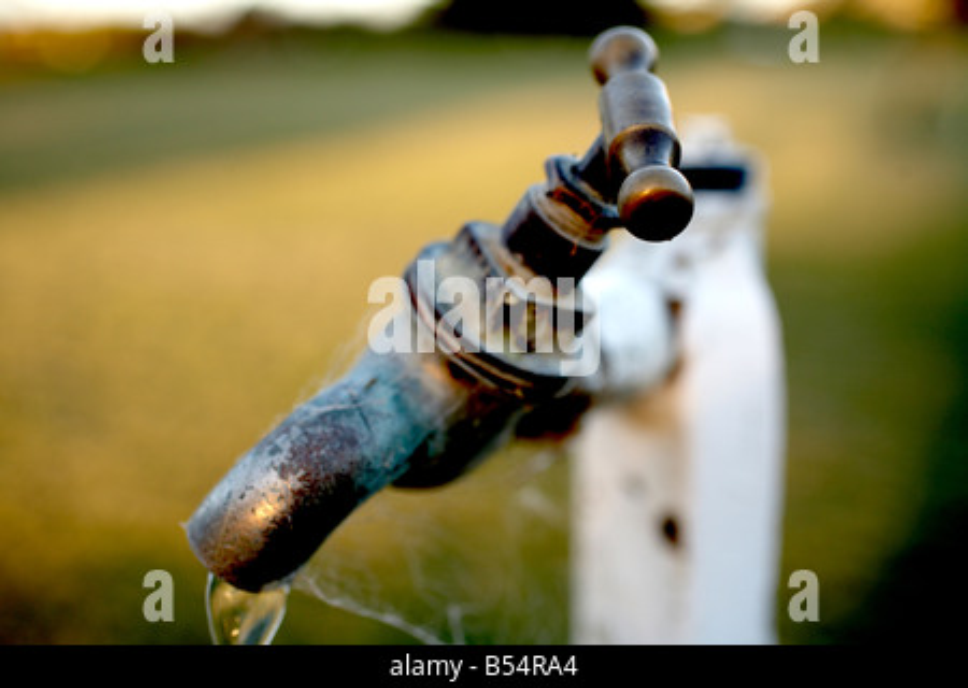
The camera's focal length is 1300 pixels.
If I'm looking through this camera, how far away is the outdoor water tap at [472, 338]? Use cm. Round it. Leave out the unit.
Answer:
25
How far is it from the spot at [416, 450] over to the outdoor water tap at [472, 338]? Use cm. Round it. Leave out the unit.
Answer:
3
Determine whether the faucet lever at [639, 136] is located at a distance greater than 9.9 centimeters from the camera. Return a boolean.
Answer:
True
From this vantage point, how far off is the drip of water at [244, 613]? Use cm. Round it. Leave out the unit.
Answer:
28
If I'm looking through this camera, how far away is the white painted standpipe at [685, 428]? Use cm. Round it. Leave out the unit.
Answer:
33
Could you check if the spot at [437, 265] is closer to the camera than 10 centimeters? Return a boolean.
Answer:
False
